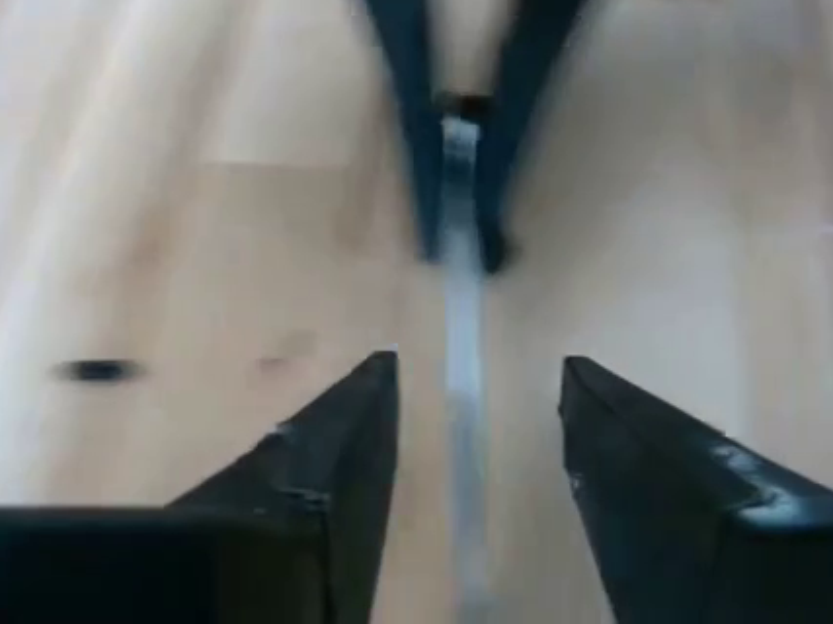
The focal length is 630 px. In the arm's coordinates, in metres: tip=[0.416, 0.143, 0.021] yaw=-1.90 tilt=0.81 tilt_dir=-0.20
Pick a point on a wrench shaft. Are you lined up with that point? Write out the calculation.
Wrench shaft: at (461, 344)
Where the gripper would land if it went straight down: (484, 416)
Offset right in the picture: about -0.005 m
Offset up in the picture: about 0.016 m
Picture right, in the arm's axes = (cos(yaw), sin(yaw)) = (cos(-1.90), sin(-1.90)) = (-0.323, -0.946)
Picture up, in the arm's axes = (-sin(yaw), cos(yaw)) = (0.946, -0.323)
Move = offset right * picture right + offset up * picture up = -0.005 * (-0.323, -0.946) + 0.016 * (0.946, -0.323) = (0.017, 0.000) m
New position = tip + move = (0.416, 0.143) + (0.017, 0.000) = (0.433, 0.143) m
Length of the move = sqrt(0.017^2 + 0.000^2) = 0.017 m
Lined up (within 0.02 m)? 0.017 < 0.02, so yes
